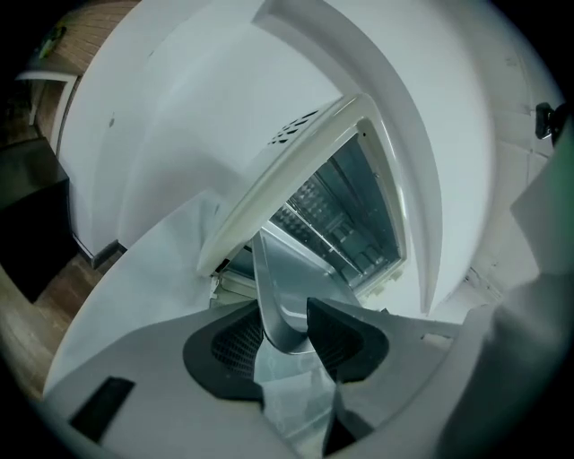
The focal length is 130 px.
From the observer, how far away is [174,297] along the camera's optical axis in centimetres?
11.5

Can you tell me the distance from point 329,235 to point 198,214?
1.288 ft

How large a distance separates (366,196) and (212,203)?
13.12 inches

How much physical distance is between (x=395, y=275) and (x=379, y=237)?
11.2 cm

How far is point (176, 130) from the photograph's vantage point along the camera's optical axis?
1.111 ft

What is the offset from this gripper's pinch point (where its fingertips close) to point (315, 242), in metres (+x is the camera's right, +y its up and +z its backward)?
(0.097, 0.009, -0.374)

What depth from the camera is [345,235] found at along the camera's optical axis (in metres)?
0.411

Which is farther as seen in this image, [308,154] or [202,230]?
[202,230]

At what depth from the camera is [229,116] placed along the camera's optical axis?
35.9 centimetres

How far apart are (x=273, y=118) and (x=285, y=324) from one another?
54.7 centimetres

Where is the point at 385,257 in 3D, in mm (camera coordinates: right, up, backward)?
(248, -69, -293)

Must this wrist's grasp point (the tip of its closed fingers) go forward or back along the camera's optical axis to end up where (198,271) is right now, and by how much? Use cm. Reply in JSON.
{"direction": "forward", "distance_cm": 2.7}

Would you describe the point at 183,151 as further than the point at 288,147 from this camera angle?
Yes

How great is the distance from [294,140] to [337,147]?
36mm

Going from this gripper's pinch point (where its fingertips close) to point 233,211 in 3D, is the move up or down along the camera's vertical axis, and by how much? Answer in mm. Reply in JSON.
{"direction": "up", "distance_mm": 71}

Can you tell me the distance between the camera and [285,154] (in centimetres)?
9.7

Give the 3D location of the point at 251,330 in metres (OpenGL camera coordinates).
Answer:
(-0.023, -0.067, -0.077)

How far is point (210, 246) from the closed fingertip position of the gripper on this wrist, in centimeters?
9.6

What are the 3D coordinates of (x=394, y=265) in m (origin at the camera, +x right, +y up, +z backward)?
(0.260, -0.086, -0.272)

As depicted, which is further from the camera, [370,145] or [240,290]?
[240,290]

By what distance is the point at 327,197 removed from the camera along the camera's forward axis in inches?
15.19

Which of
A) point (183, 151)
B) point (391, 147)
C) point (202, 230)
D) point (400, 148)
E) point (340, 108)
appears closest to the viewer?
point (340, 108)

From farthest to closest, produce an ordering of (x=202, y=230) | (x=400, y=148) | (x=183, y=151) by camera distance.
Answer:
1. (x=400, y=148)
2. (x=183, y=151)
3. (x=202, y=230)

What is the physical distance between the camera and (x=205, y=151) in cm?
39.6

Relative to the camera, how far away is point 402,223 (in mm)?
174

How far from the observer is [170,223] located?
17.3 centimetres

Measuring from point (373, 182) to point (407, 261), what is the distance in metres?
0.268
